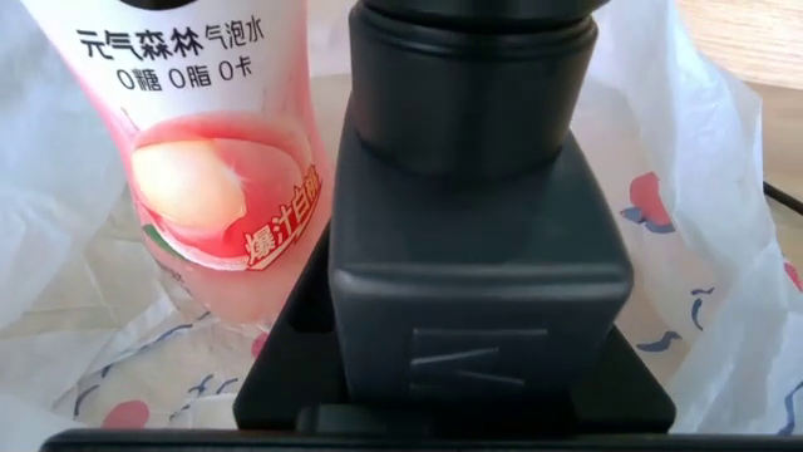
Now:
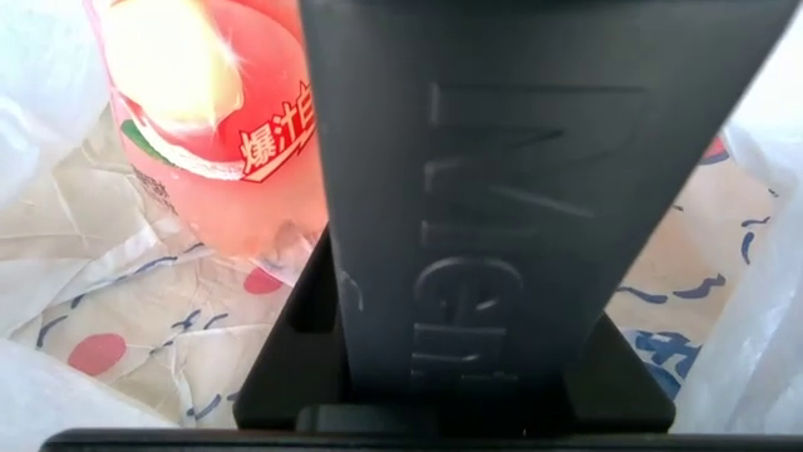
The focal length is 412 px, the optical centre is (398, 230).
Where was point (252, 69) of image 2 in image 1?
[253, 185]
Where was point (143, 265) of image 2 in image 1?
[163, 334]
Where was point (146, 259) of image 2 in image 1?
[164, 327]
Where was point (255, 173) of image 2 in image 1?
[258, 264]
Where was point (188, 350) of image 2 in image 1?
[203, 414]
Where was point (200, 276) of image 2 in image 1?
[212, 343]
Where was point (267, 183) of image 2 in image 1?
[269, 270]
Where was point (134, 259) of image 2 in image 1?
[154, 327]
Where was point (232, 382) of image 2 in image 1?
hidden
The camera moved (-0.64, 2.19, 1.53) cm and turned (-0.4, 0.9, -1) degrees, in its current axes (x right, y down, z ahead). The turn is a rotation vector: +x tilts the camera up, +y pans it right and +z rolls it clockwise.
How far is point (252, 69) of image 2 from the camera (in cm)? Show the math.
In image 1: (253, 185)
Lens distortion: small
Corrected for the turn = (253, 185) rotated by (0.4, -0.9, 1) degrees = (246, 179)
Disparity in y = 179 − 69 = 110 px
Pixels from centre = 179 − 230 = -51 px
Depth = (focal length × move down − pixels from centre × move ahead) ÷ disparity = (412 × 2.19 − (-51) × 1.53) ÷ 110 = (902.28 − (-78.03)) ÷ 110 = 980.31 ÷ 110 = 8.9 cm
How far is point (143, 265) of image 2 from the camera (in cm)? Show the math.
In image 1: (163, 334)
Lens distortion: small
Corrected for the turn = (163, 334) rotated by (0.4, -0.9, 1) degrees = (153, 328)
Disparity in y = 328 − 265 = 63 px
Pixels from centre = 328 − 230 = 98 px
Depth = (focal length × move down − pixels from centre × move ahead) ÷ disparity = (412 × 2.19 − 98 × 1.53) ÷ 63 = (902.28 − 149.94) ÷ 63 = 752.34 ÷ 63 = 11.9 cm
